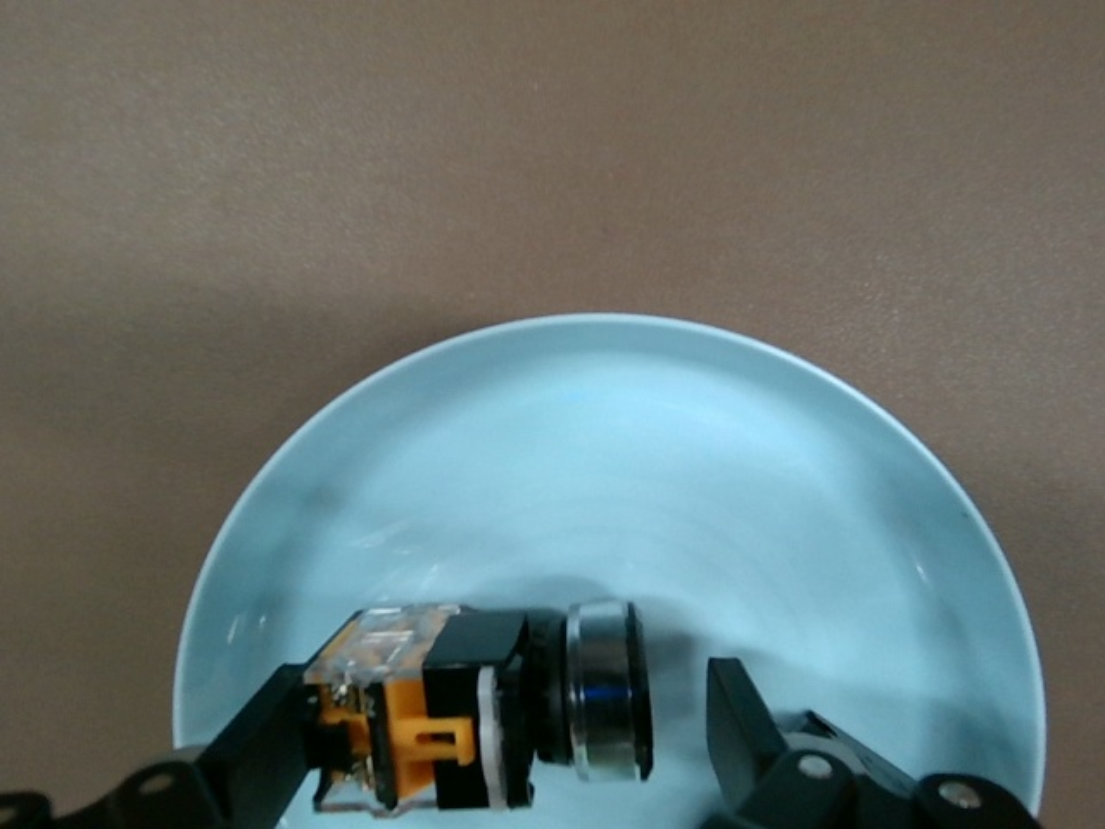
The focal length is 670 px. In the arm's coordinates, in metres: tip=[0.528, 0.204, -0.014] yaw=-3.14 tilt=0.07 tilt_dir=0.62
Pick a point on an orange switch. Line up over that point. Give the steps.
Orange switch: at (475, 708)
Where the gripper would land: (515, 675)
Offset right in the image ≈ -0.002 m
Offset up in the image ≈ 0.016 m, ignoring height (the point only appears below the landing spot because of the viewpoint)
Image right, in the arm's axes = (cos(yaw), sin(yaw)) = (cos(-3.14), sin(-3.14)) = (-1.000, -0.002)
Image up, in the arm's axes = (-sin(yaw), cos(yaw)) = (0.002, -1.000)
Move = offset right × image right + offset up × image up = -0.002 × (-1.000, -0.002) + 0.016 × (0.002, -1.000) = (0.002, -0.016) m
Target = tip + move = (0.528, 0.204) + (0.002, -0.016) = (0.530, 0.188) m
Length of the move = √(0.002² + (-0.016)²) = 0.016 m
Lined up before the move (within 0.02 m)? 0.016 < 0.02, so yes
